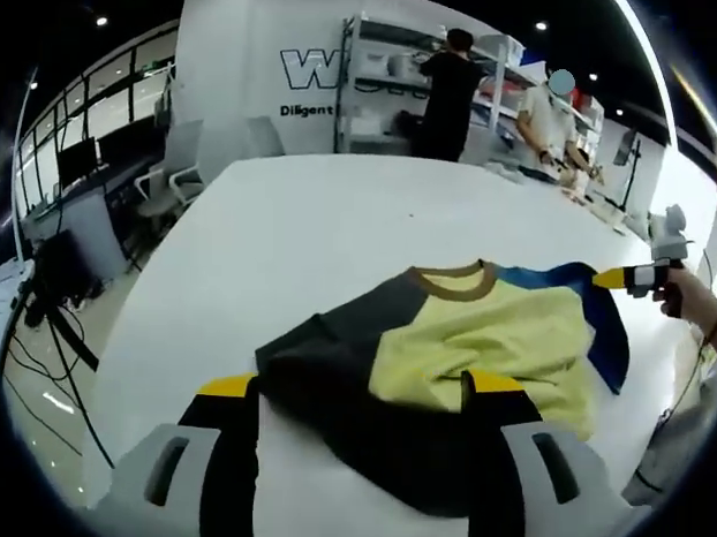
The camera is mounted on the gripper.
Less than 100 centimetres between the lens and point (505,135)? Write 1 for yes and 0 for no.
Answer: 0
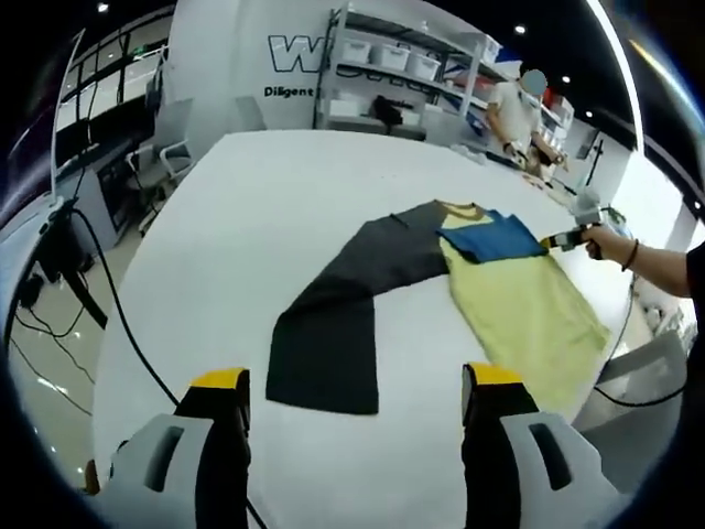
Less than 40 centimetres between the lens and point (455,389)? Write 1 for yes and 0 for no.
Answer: 1
